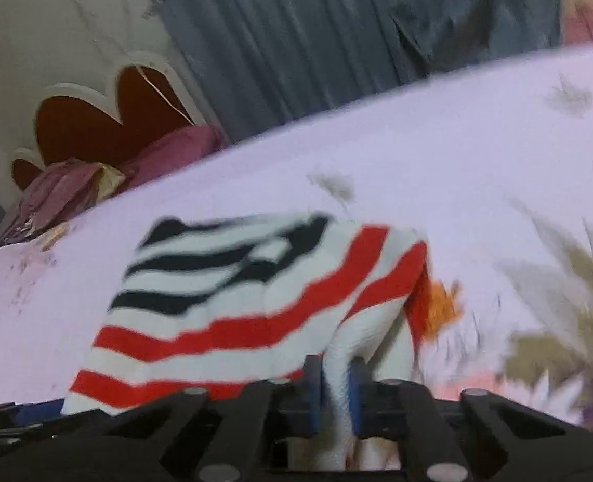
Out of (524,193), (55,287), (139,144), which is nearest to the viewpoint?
(524,193)

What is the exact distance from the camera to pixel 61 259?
510mm

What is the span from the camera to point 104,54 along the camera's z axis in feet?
4.678

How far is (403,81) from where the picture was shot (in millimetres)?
1302

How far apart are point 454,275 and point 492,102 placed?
7.86 inches

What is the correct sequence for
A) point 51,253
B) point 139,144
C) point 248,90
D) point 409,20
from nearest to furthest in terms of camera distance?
1. point 51,253
2. point 409,20
3. point 248,90
4. point 139,144

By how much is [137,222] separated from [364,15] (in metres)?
1.126

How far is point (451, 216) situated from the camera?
232mm

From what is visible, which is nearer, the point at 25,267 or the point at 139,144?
the point at 25,267

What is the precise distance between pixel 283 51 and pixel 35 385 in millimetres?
1318

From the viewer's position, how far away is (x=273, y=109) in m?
1.472

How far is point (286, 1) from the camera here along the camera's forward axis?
118.0cm

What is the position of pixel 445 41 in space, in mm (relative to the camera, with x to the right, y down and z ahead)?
(467, -672, 1090)

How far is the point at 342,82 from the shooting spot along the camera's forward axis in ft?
4.456

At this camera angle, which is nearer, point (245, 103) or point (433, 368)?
point (433, 368)

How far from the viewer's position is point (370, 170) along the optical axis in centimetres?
30.5

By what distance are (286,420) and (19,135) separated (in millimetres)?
2371

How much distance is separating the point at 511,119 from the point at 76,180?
5.272 feet

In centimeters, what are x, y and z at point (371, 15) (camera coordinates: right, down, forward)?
(23.6, -78.9, 116.4)

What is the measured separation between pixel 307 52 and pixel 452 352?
53.19 inches

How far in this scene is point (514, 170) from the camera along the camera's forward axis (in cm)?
23.5

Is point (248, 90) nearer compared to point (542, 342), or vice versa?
point (542, 342)

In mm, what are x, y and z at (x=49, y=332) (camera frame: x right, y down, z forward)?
(-289, 97, 373)
